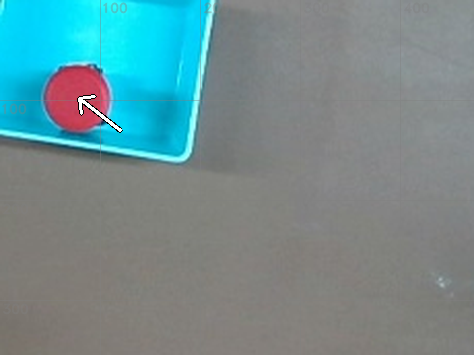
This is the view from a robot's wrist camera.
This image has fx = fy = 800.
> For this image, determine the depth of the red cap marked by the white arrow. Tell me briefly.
457 millimetres, roughly.
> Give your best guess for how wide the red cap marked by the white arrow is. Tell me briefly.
About 38 millimetres.
